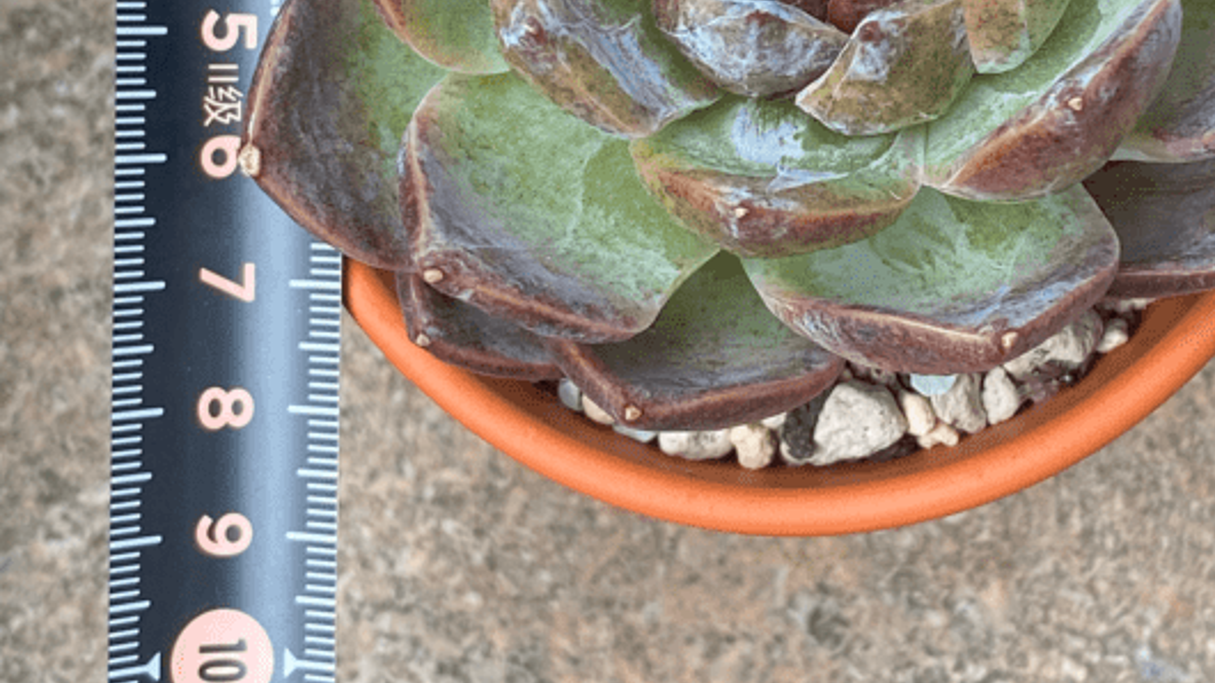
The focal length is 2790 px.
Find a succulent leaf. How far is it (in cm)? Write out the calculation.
Pixel: (947, 280)
Opposite edges: (773, 312), (1117, 253)
Span in pixels = sqrt((1117 - 773)**2 + (312 - 253)**2) = 349 px
Real span ~ 2.6 cm
Depth = focal length * real span / span in pixels = 2790 * 2.6 / 349 = 20.8 cm
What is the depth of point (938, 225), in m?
0.214
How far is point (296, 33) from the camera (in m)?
0.213
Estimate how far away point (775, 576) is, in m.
0.286
